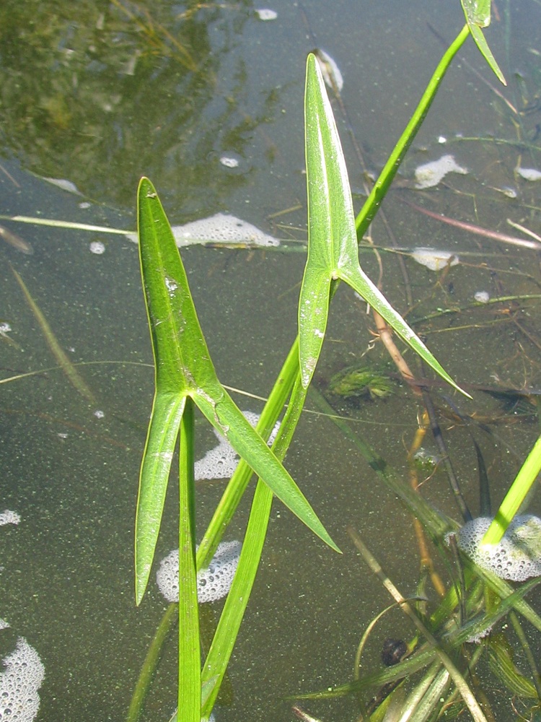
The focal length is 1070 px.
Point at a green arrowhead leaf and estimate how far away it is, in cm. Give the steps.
Position in the image: (184, 383)
Edges: (138, 603), (143, 178)
Apparent size = √((143 - 138)² + (603 - 178)²) = 425 px
True size ≈ 15.2 cm
Distance from the camera = focal length · true size / apparent size = 1070 · 15.2 / 425 = 38.3 cm
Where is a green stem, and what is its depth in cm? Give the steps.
Position in the image: (407, 137)
Edges: (358, 235), (466, 24)
Apparent size = √((466 - 358)² + (235 - 24)²) = 237 px
True size ≈ 9.8 cm
Distance from the camera = focal length · true size / apparent size = 1070 · 9.8 / 237 = 44.2 cm
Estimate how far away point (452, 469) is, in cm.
61.7
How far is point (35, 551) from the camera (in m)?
0.539
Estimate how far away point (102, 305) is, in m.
0.651
